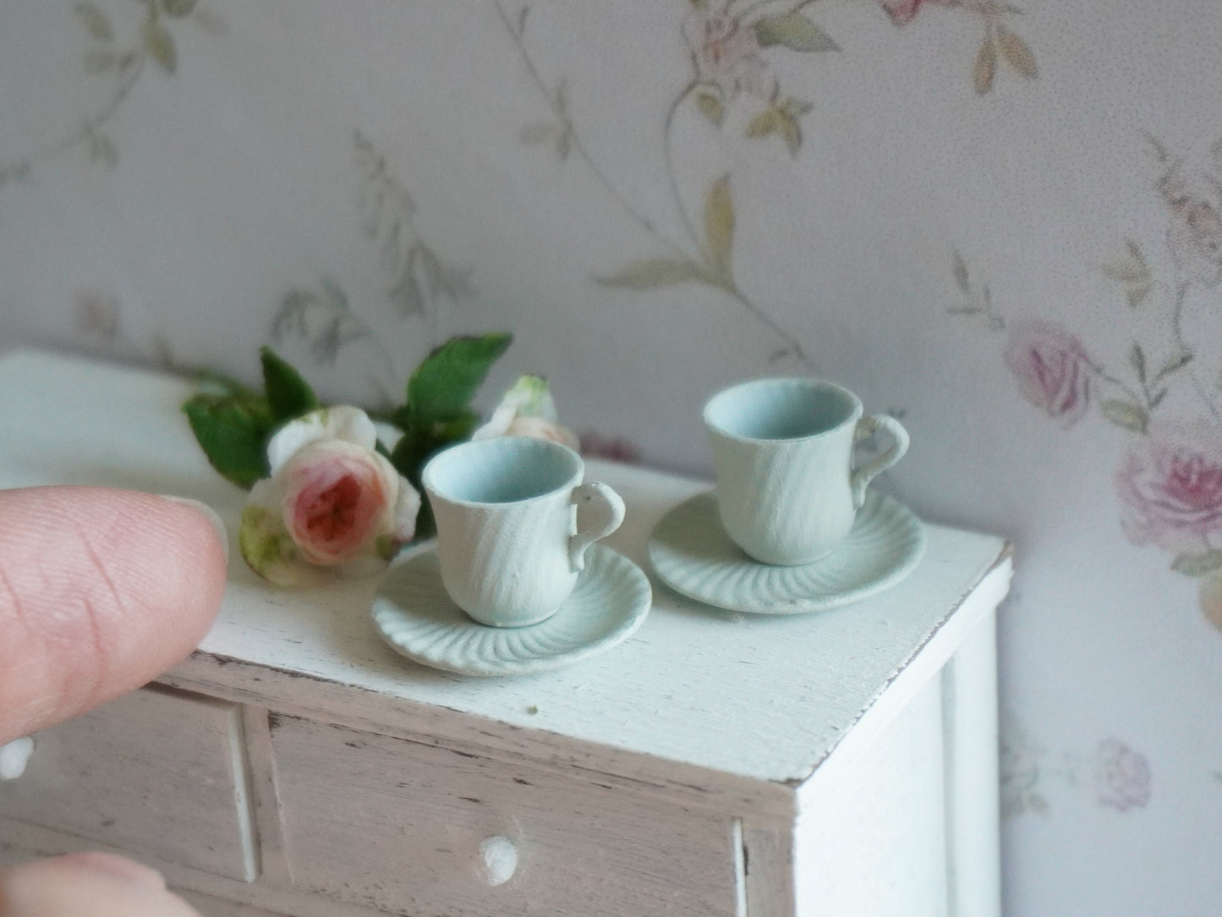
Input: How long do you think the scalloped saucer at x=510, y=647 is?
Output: 1.6 centimeters
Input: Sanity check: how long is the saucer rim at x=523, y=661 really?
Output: 1.6 centimeters
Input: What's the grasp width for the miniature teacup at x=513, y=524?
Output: 1.1 centimeters
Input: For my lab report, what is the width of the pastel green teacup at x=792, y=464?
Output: 1.1 centimeters
